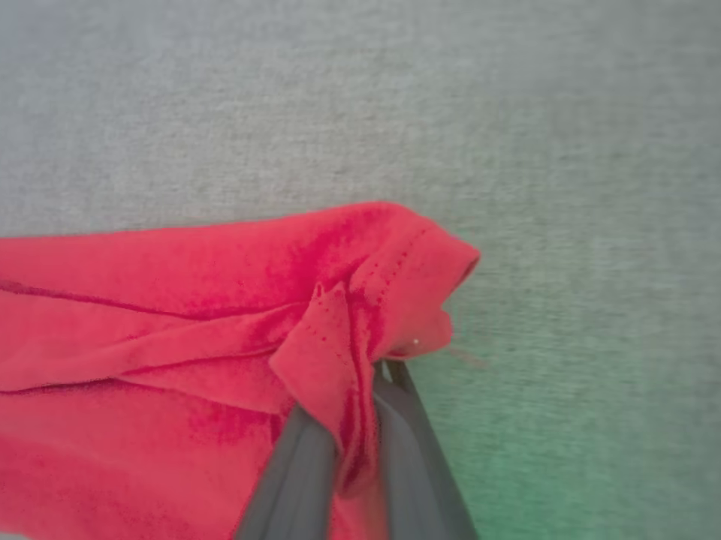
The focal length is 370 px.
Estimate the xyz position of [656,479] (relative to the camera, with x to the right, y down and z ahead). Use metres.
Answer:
(0.079, 0.056, 0.097)

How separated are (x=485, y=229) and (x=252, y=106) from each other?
3.91 inches

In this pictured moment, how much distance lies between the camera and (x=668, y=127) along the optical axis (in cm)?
11.3

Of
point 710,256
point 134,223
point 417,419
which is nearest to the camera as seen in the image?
point 417,419

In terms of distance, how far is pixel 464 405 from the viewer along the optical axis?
0.110 meters

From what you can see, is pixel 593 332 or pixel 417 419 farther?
pixel 593 332

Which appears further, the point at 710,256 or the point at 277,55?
the point at 277,55

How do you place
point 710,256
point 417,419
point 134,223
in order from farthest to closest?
point 134,223
point 710,256
point 417,419

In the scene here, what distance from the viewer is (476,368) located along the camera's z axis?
11.1cm

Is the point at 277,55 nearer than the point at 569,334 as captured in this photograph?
No

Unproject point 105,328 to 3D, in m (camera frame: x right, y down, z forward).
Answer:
(-0.084, 0.019, 0.120)

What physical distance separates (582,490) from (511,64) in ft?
0.441

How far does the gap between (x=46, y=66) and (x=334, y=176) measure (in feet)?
0.560

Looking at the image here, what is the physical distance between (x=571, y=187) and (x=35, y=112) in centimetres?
23.4

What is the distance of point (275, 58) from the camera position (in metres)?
0.147

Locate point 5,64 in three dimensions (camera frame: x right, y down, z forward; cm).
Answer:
(-19.0, -11.1, 18.7)

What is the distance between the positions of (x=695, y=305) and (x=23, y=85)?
11.50 inches

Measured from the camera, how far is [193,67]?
15.5 cm

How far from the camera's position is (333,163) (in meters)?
0.132

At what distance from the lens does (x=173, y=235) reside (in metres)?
0.125

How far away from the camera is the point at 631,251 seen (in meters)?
0.107

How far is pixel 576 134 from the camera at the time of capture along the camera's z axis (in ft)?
0.387

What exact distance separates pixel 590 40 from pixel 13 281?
9.07 inches
